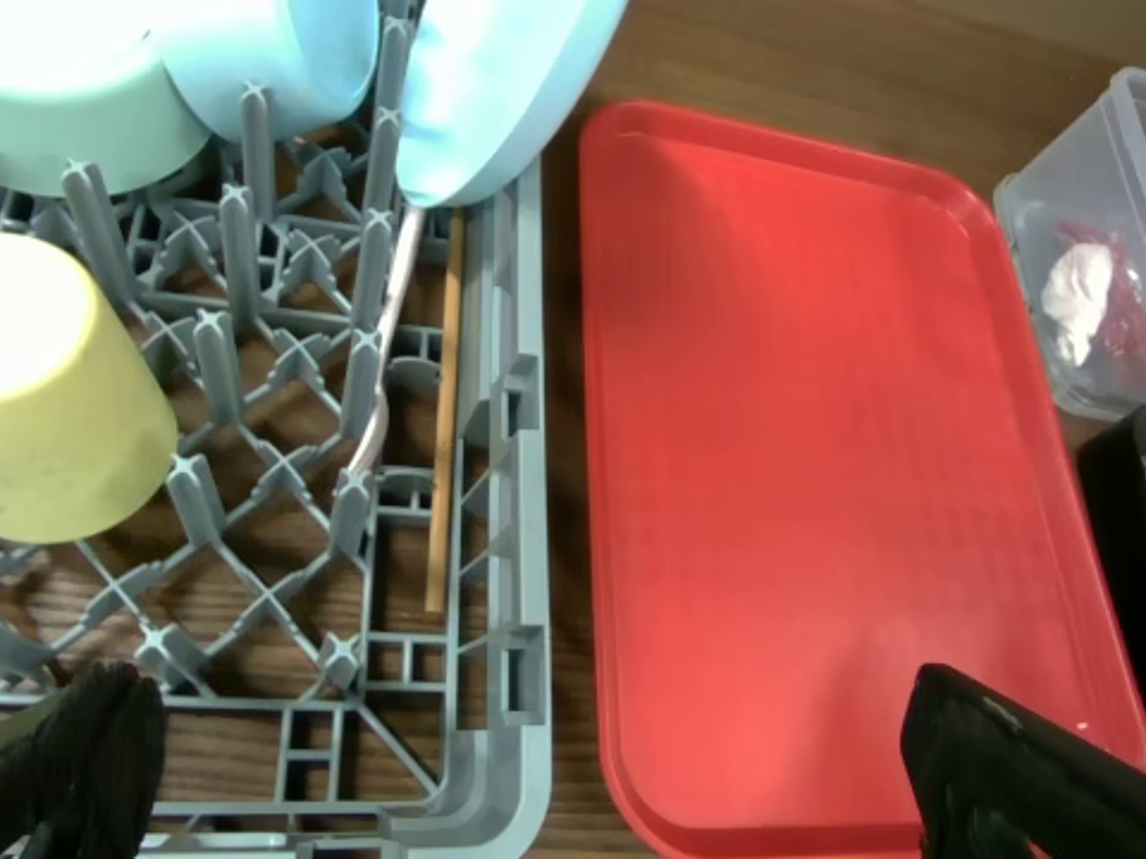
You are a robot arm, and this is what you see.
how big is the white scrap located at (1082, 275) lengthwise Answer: 75 mm
